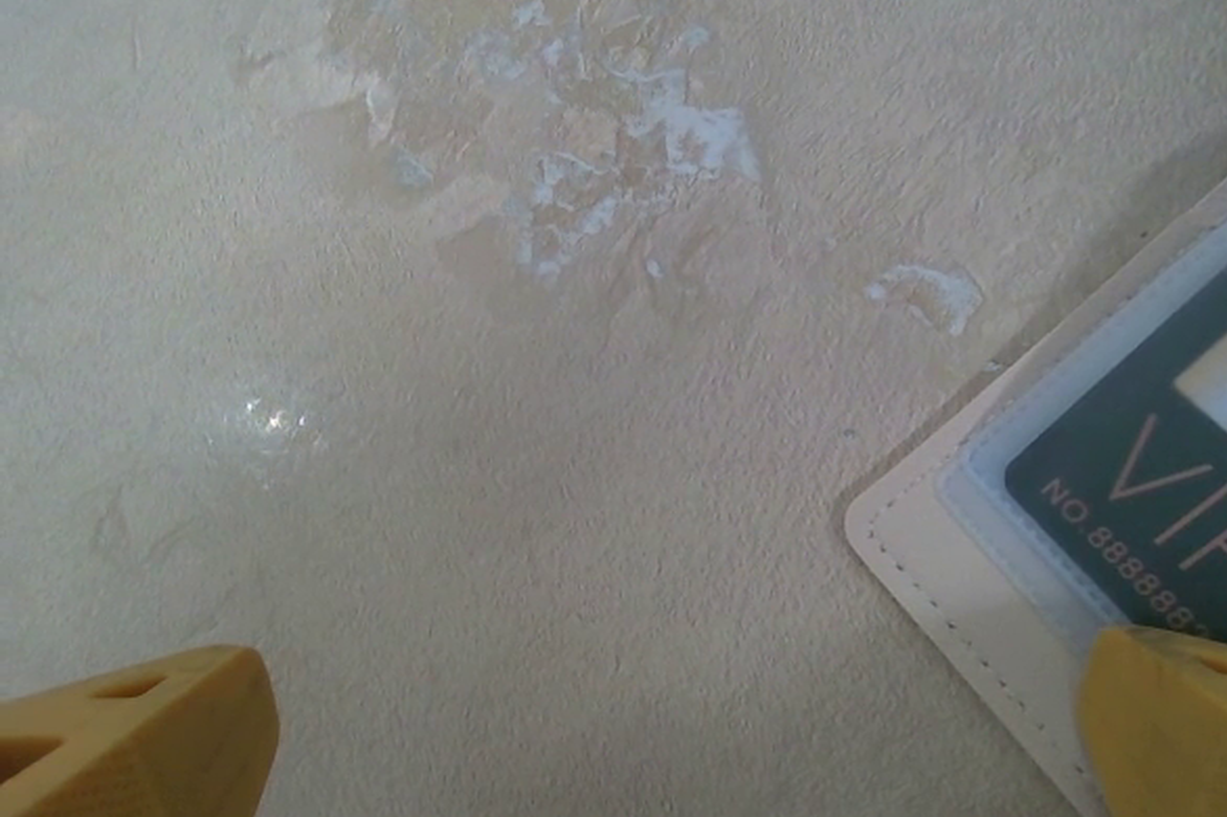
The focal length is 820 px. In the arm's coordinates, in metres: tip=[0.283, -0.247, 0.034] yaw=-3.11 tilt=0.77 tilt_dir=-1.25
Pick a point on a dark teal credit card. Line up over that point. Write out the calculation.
Dark teal credit card: at (1205, 474)
Going straight down, the gripper lands at: (704, 661)
Error right in the image: about 0.061 m
Error up in the image: about 0.021 m
Image right, in the arm's axes = (cos(yaw), sin(yaw)) = (cos(-3.11), sin(-3.11)) = (-1.000, -0.032)
Image up, in the arm's axes = (-sin(yaw), cos(yaw)) = (0.032, -1.000)
Move = error right * image right + error up * image up = 0.061 * (-1.000, -0.032) + 0.021 * (0.032, -1.000) = (-0.060, -0.023) m
New position = tip + move = (0.283, -0.247) + (-0.060, -0.023) = (0.223, -0.270) m
Distance to move = sqrt((-0.060)^2 + (-0.023)^2) = 0.064 m
Lined up to begin with (within 0.02 m)? 0.064 >= 0.02, so no
